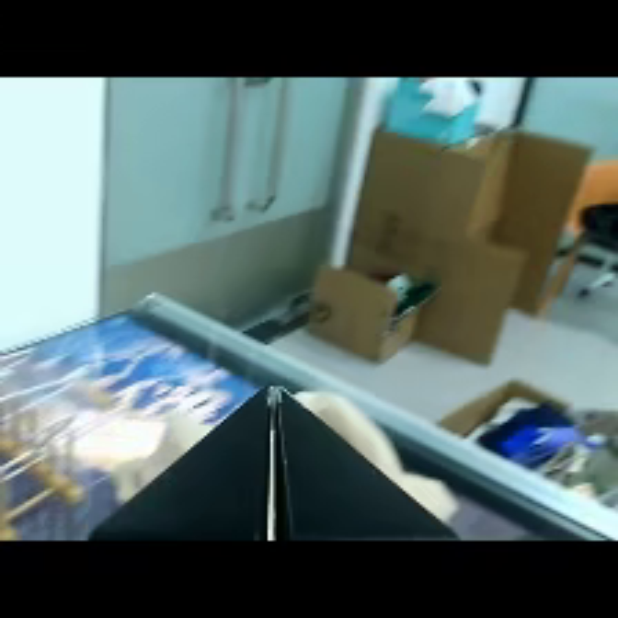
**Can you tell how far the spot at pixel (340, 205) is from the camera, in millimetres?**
2283mm from the camera.

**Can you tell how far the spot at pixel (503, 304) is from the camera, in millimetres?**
2216mm from the camera.

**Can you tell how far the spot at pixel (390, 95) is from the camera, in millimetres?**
2114mm from the camera.

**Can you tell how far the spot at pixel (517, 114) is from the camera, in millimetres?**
2658mm from the camera.

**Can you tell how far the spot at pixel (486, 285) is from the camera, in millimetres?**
2219mm from the camera.

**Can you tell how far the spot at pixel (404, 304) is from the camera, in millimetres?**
2251mm from the camera.

